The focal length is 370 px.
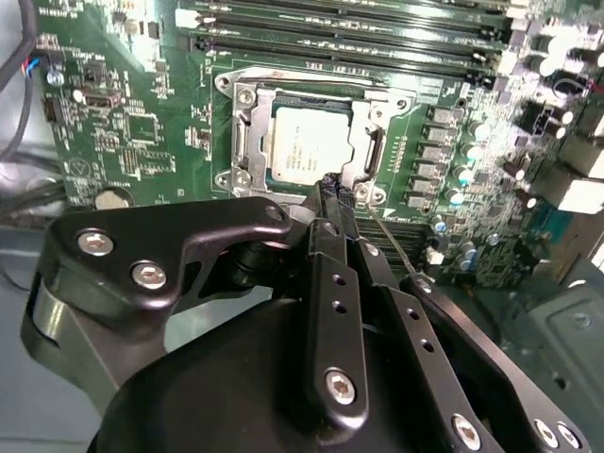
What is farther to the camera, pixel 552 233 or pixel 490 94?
pixel 552 233

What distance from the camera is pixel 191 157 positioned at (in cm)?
21.5

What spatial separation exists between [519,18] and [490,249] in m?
0.14

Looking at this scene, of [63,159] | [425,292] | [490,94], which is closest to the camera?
[425,292]

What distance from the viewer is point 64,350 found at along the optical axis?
71 millimetres

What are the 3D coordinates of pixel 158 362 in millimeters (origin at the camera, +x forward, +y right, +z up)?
(62, -24, -23)

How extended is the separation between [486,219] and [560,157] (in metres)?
0.05

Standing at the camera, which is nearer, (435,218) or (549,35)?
(549,35)

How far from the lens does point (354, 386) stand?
0.213ft

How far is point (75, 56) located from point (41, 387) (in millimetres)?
161

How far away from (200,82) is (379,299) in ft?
0.50

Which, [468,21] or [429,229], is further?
[429,229]

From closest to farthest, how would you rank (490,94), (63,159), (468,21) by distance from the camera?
(468,21)
(490,94)
(63,159)

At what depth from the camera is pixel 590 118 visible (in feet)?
0.64

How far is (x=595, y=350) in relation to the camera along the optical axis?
0.581 feet

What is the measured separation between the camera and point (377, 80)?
0.629 feet

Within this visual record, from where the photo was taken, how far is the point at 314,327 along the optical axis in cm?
7.4

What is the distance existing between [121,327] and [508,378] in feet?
0.29

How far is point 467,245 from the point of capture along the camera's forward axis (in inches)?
9.58

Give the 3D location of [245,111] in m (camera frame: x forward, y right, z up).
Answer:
(0.198, -0.029, 0.060)

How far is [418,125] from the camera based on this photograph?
0.20 m

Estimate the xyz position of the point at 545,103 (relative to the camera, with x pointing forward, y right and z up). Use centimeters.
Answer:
(19.7, 13.1, 6.5)

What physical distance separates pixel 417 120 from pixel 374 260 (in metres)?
0.12
